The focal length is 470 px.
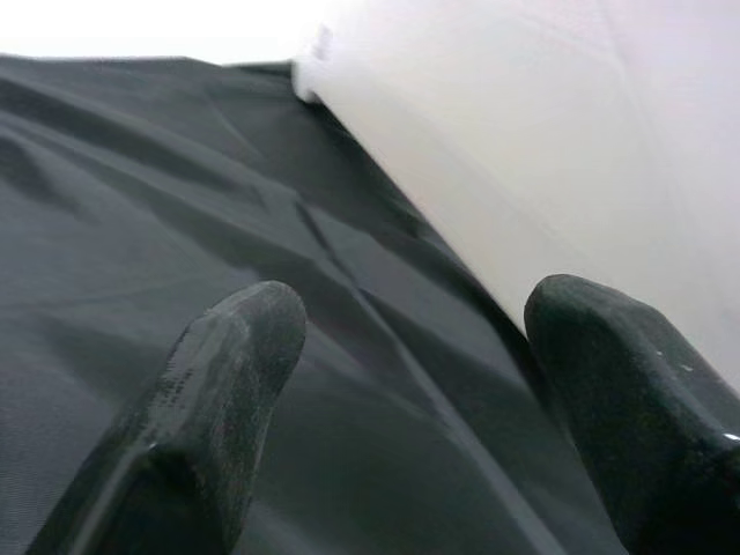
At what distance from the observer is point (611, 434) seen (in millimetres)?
70

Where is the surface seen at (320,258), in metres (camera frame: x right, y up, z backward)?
(-0.030, 0.010, -0.266)

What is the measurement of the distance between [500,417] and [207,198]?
209 millimetres

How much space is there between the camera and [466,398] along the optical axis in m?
0.210

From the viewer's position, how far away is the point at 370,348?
0.723ft

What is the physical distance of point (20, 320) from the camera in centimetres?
18.8

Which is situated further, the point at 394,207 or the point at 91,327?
the point at 394,207

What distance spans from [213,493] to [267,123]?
38.1 cm

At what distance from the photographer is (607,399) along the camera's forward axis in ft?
0.233

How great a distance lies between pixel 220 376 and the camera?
0.207ft

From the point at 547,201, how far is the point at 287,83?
0.350 meters

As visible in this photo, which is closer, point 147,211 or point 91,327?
point 91,327

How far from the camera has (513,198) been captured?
249 mm

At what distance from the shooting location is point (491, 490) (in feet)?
0.576

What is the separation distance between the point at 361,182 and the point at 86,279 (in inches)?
7.85

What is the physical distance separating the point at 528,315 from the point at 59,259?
8.56 inches

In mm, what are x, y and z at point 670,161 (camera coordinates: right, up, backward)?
(111, 43, -173)

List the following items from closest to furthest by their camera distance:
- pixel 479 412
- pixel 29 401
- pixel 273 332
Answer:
pixel 273 332 < pixel 29 401 < pixel 479 412

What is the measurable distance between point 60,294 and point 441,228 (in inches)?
8.43

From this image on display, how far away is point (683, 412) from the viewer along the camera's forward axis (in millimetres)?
57

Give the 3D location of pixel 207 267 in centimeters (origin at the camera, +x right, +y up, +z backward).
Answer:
(-8.4, 0.4, -23.8)

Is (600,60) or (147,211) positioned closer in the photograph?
(600,60)

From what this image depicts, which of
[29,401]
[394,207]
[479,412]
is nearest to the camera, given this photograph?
[29,401]
